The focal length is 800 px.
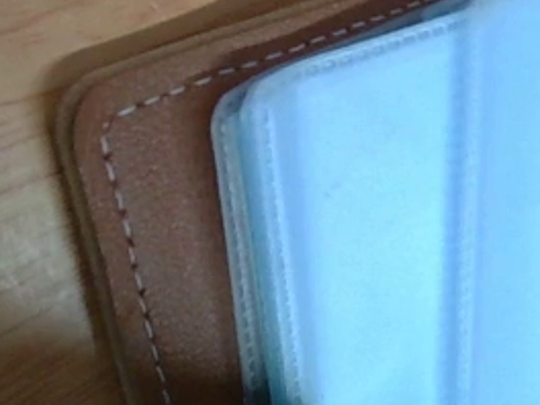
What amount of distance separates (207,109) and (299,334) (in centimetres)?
2.8

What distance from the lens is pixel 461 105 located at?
0.314ft

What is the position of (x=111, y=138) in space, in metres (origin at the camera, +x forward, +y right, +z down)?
(0.073, -0.014, -0.006)

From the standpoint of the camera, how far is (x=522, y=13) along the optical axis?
98mm

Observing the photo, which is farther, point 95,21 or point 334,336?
point 334,336

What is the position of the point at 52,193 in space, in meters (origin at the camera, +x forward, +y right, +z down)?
(0.073, -0.020, -0.001)

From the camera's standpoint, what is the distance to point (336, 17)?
0.09 meters

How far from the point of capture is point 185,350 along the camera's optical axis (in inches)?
3.35

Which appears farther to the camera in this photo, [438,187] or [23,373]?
[438,187]

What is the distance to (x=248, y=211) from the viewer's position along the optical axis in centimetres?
8.3

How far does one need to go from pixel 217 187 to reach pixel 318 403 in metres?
0.03

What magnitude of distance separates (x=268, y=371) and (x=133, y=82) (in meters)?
0.04

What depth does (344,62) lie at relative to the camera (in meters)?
0.08

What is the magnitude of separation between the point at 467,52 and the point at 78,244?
0.164 ft

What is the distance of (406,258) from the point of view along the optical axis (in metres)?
0.10

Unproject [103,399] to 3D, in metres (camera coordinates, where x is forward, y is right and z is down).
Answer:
(0.083, -0.017, 0.020)

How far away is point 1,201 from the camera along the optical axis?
0.07 m

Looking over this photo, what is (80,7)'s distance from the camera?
71mm

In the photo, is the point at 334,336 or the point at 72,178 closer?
the point at 72,178

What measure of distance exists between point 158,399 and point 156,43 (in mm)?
37

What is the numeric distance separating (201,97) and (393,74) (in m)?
0.02
